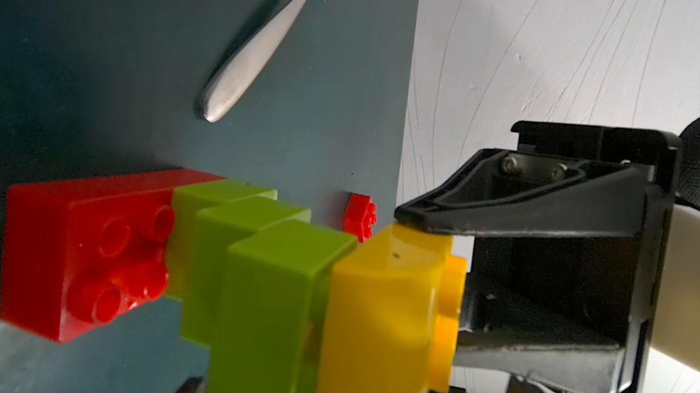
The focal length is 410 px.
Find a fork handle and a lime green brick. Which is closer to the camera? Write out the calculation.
Fork handle: at (245, 64), depth: about 17.5 cm
Lime green brick: at (278, 269), depth: about 8.0 cm
Depths: 8.0 < 17.5
Answer: lime green brick
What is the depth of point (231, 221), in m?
0.100
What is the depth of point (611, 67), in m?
0.584
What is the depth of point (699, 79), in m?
0.561
